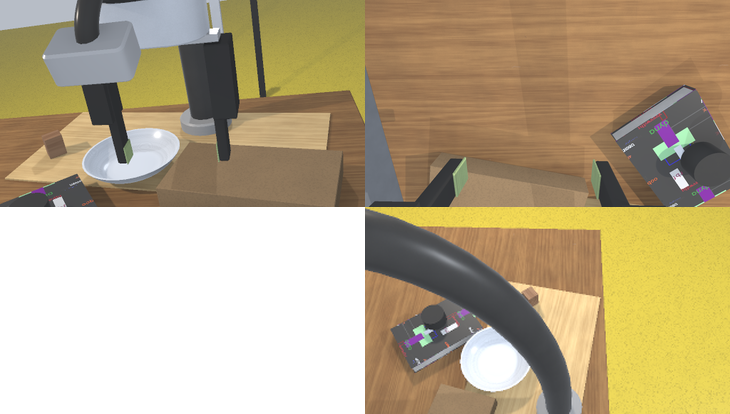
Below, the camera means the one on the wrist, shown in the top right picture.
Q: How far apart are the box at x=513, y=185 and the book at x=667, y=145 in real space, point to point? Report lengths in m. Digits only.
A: 0.214
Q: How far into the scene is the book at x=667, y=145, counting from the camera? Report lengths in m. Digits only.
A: 0.278
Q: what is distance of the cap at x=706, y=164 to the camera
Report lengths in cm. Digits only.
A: 25.6
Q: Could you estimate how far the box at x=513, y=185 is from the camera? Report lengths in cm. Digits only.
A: 27.9
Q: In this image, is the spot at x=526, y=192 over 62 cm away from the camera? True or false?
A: false
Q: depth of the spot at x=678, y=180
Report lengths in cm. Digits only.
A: 29.7
